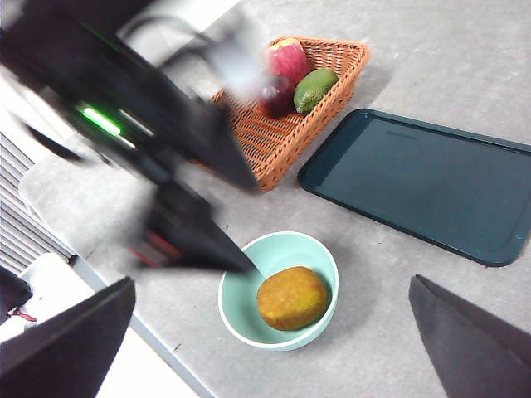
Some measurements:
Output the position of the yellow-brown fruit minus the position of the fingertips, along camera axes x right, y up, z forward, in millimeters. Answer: [18, -66, 235]
